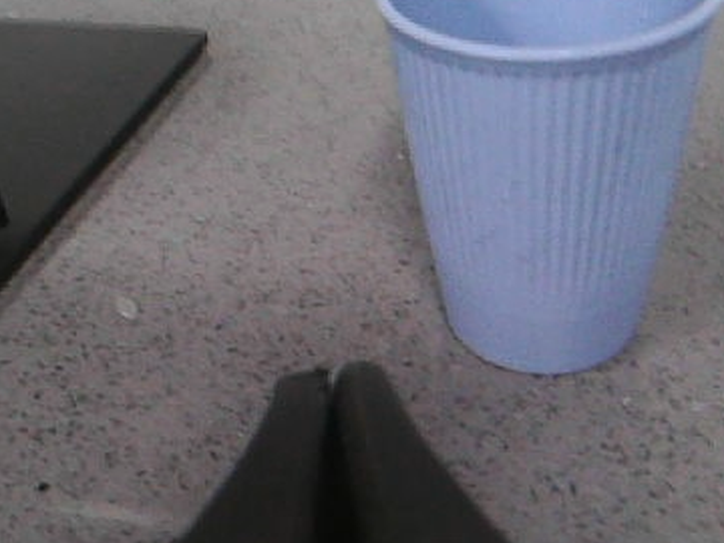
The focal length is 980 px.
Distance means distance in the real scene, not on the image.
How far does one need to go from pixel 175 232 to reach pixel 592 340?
6.06 inches

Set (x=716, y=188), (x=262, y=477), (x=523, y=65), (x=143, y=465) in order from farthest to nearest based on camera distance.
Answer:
(x=716, y=188) > (x=143, y=465) > (x=523, y=65) > (x=262, y=477)

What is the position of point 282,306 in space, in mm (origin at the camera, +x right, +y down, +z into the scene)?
(-25, 11, 312)

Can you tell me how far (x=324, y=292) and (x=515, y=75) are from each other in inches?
5.05

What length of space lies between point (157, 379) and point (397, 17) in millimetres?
133

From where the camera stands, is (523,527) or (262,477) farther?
(523,527)

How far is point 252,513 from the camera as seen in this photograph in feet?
0.275

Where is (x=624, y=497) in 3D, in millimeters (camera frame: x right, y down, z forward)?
(63, 54, 247)

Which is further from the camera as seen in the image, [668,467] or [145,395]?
[145,395]

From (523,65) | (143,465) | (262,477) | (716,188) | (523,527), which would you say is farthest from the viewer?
(716,188)

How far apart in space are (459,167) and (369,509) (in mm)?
154

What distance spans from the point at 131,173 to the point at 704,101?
8.92 inches

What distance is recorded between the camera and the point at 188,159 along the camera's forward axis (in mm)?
387

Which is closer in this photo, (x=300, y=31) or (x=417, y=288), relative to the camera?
(x=417, y=288)

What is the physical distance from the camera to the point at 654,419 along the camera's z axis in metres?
0.264

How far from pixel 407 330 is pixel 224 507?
214 mm

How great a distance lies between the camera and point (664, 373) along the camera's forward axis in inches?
10.87

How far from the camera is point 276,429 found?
0.323 ft

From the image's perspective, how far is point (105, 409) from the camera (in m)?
0.284

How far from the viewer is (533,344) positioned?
10.54 inches

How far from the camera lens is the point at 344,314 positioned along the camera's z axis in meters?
0.306

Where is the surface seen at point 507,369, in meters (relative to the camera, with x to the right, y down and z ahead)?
(0.041, 0.027, 0.280)

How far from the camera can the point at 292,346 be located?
0.975 feet
